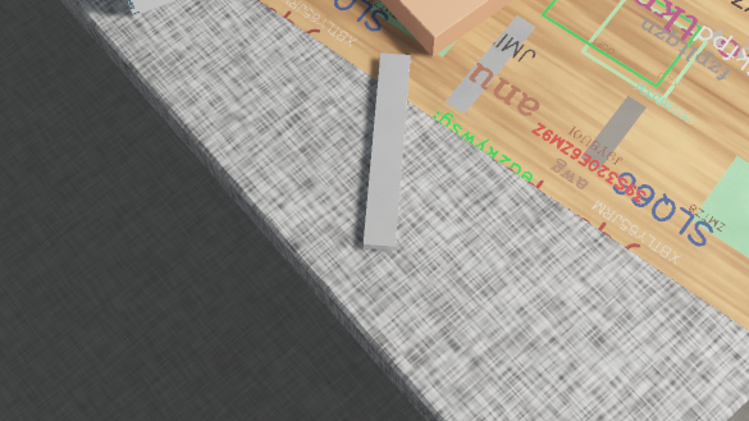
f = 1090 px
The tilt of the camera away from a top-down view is 22°.
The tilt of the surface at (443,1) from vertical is 90°.
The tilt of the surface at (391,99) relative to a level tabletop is 0°.
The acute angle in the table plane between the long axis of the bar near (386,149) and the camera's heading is 5°.
